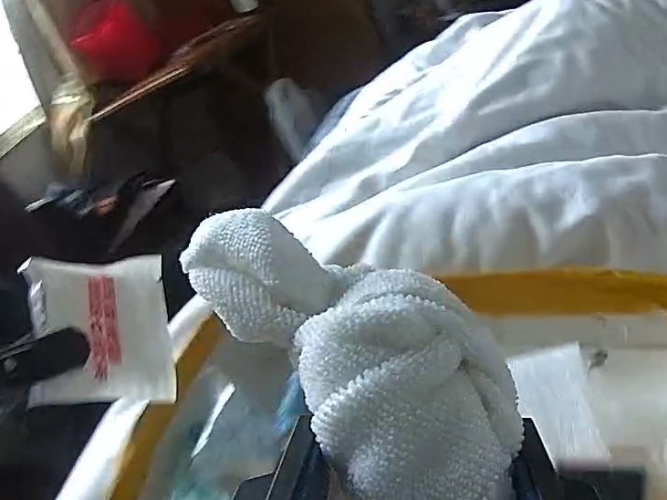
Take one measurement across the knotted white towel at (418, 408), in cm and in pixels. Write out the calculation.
Real span: about 3.9 cm
Edge pixels: (336, 469), (499, 349)
Span in pixels = sqrt((499 - 336)^2 + (469 - 349)^2) = 202 px
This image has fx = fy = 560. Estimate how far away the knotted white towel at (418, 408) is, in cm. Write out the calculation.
Depth = focal length * real span / span in pixels = 560 * 3.9 / 202 = 10.8 cm
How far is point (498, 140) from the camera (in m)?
0.524
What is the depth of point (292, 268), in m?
0.117
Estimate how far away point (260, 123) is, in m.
2.284
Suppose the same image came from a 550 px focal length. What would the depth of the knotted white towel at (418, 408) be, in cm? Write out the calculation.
Depth = focal length * real span / span in pixels = 550 * 3.9 / 202 = 10.6 cm
